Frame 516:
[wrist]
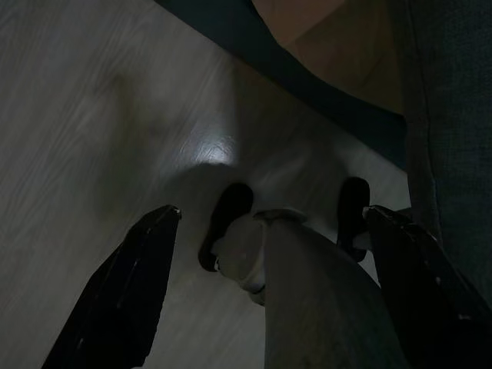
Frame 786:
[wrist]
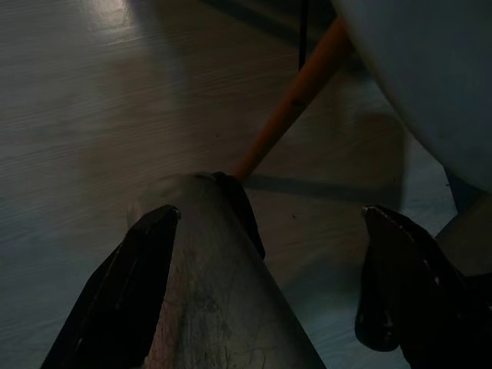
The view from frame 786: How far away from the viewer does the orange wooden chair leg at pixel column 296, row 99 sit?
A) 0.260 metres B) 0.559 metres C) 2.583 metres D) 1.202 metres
A)

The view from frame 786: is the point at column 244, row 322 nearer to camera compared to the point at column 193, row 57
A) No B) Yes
B)

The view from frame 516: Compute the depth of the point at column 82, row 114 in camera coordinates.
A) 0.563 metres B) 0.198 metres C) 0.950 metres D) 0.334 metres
A)

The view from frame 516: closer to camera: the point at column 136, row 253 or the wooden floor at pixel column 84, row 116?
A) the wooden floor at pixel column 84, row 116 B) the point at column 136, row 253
B)

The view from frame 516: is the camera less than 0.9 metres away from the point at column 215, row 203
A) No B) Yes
B)

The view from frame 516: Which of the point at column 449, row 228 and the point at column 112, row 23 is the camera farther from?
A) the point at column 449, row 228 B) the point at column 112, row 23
B)

